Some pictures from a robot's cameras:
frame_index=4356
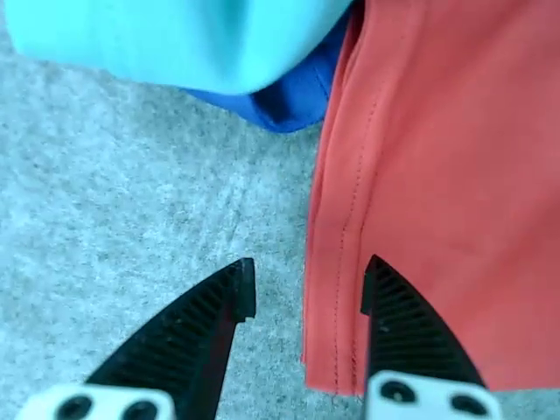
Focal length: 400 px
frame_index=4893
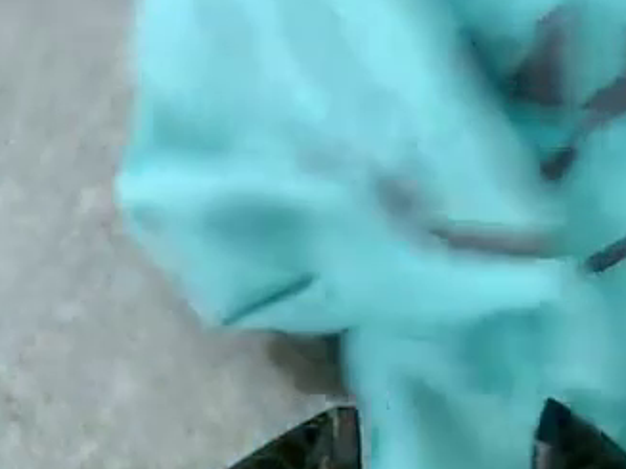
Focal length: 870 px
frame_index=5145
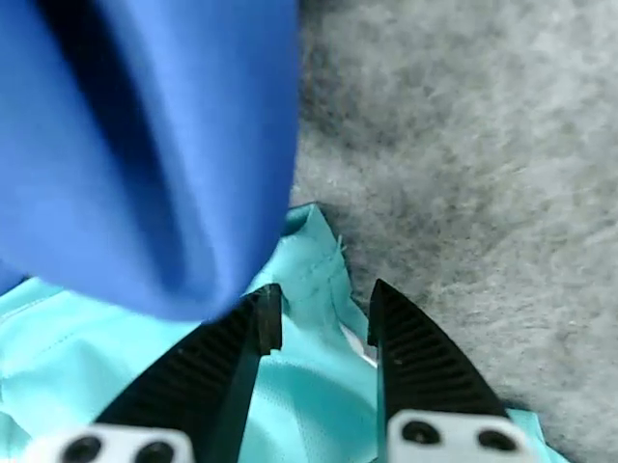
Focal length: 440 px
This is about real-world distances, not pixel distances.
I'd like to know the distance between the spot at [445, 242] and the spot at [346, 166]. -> Approximately 0.037 m.
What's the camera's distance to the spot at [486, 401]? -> Approximately 0.082 m.
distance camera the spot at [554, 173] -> Approximately 0.107 m.
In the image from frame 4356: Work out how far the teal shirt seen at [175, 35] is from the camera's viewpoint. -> Approximately 0.077 m.
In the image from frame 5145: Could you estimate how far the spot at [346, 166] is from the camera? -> Approximately 0.113 m.
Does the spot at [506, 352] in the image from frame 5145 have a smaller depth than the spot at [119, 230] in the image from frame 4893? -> Yes.
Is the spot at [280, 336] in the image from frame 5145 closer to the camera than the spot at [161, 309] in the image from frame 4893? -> Yes.
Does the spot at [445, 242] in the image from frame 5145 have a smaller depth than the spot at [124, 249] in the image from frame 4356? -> Yes.
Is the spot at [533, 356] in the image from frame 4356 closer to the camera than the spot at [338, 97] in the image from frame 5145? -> No.
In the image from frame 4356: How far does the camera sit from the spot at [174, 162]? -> Approximately 0.138 m.
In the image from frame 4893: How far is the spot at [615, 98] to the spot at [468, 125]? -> Approximately 0.022 m.
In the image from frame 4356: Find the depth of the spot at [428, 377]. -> Approximately 0.079 m.
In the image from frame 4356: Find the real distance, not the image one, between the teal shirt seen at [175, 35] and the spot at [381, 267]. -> Approximately 0.085 m.
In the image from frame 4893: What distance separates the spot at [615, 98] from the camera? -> Approximately 0.122 m.
